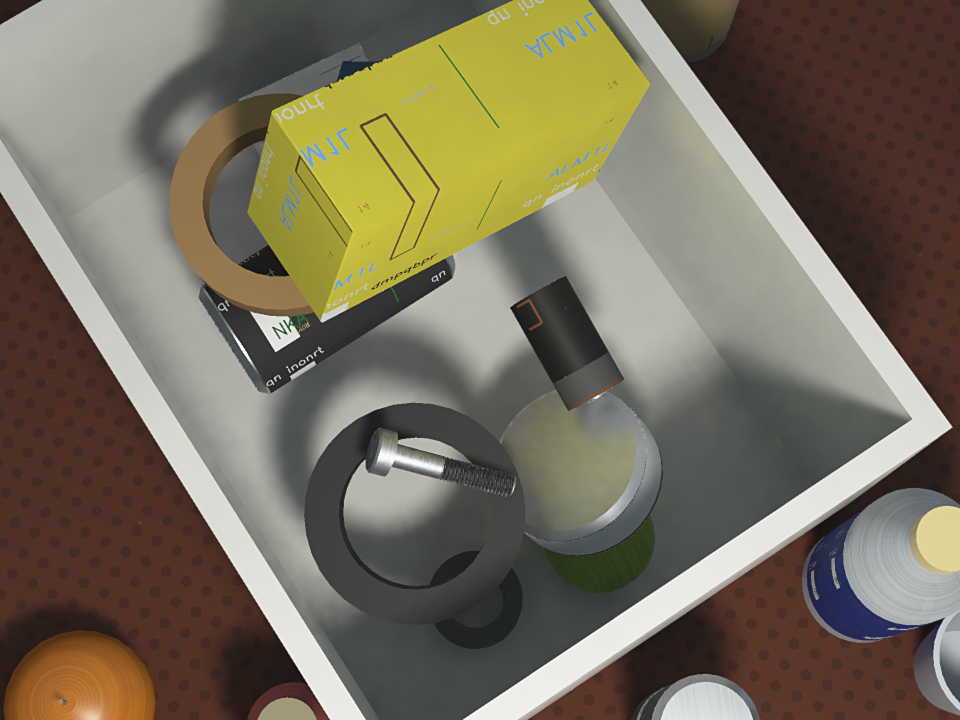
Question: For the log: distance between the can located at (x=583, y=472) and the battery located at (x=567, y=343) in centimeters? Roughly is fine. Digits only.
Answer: 7

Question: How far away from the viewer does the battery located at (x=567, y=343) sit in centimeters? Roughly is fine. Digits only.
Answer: 89

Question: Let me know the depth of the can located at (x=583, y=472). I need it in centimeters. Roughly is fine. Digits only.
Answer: 91

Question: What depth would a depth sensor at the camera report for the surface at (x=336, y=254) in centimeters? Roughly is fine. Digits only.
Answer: 78

